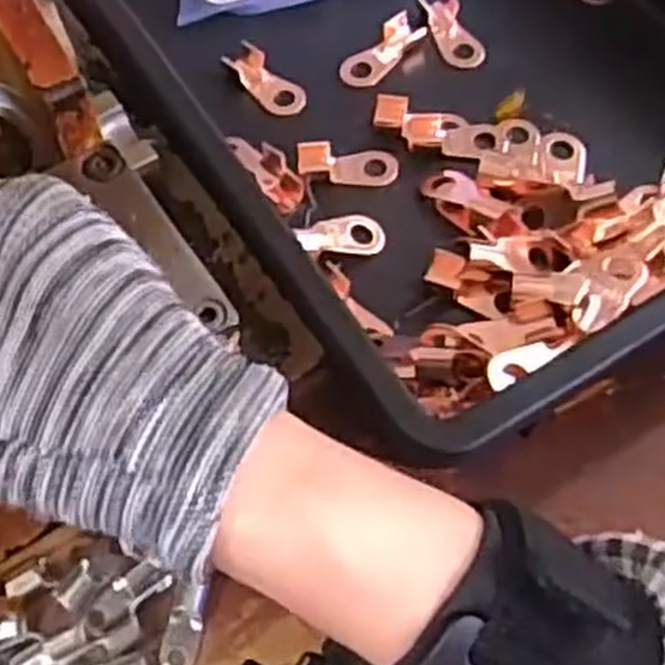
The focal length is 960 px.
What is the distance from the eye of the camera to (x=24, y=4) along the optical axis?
30.6 cm

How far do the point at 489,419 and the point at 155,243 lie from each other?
0.11m

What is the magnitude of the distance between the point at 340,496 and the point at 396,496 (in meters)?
0.01

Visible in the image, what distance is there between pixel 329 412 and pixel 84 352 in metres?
0.17

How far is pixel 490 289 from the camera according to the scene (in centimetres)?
37.7

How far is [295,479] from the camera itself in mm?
197

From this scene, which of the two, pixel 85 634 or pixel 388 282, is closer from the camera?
pixel 85 634

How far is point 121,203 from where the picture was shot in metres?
0.30

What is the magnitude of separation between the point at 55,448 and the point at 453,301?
212 millimetres

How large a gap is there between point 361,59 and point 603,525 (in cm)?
22.5

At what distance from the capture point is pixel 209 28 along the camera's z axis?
45.3cm

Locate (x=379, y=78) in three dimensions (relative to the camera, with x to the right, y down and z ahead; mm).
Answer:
(21, -117, 433)

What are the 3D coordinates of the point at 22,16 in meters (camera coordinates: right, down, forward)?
(-0.104, -0.106, 0.305)

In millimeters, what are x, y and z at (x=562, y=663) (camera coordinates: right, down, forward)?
(45, 66, 205)

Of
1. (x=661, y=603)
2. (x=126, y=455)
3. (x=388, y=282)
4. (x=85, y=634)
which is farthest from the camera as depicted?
(x=388, y=282)

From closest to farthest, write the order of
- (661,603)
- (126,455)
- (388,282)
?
(126,455), (661,603), (388,282)

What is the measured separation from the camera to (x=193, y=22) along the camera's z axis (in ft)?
1.46

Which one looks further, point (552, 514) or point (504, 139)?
point (504, 139)

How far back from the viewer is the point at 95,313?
0.642 ft

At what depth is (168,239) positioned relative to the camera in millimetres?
298

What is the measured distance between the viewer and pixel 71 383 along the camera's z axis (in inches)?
7.52

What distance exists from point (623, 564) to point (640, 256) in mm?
165

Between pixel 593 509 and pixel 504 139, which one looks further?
pixel 504 139
